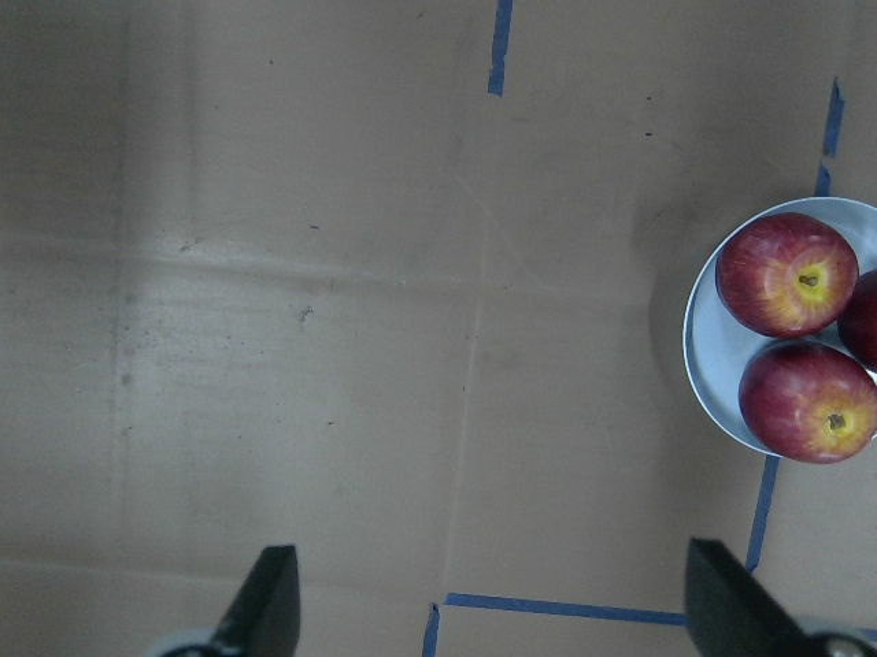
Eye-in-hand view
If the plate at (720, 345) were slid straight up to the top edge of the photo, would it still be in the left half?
No

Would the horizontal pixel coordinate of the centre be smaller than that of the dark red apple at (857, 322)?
Yes

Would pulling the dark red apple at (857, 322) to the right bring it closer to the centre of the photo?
No

